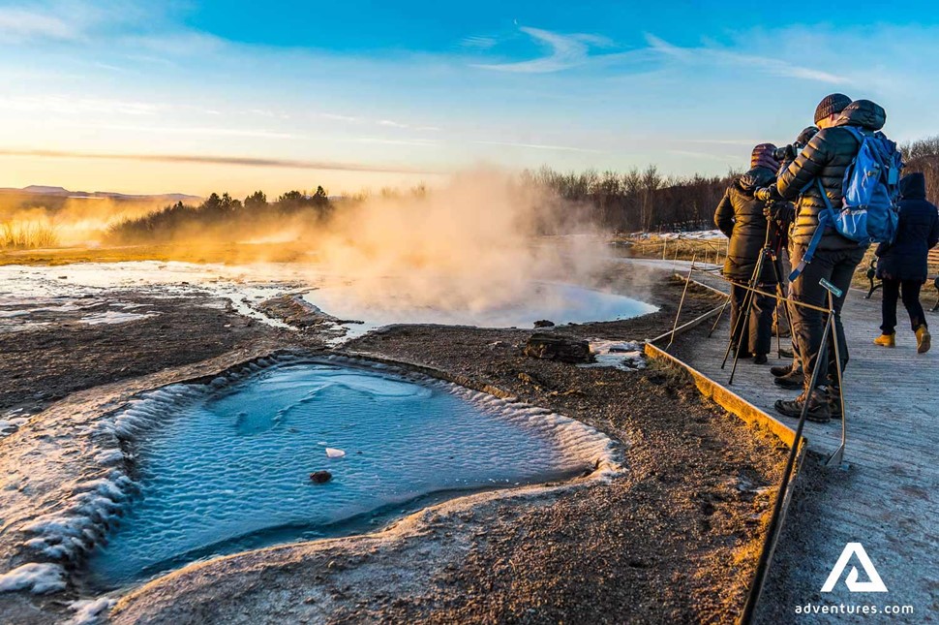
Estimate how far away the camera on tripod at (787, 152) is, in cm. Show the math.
Edges: (775, 155), (804, 147)
True size: about 28.4 cm
Apparent size = sqrt((804 - 775)^2 + (155 - 147)^2) = 30 px
Focal length: about 590 px
Depth = focal length * true size / apparent size = 590 * 28.4 / 30 = 558.5 cm
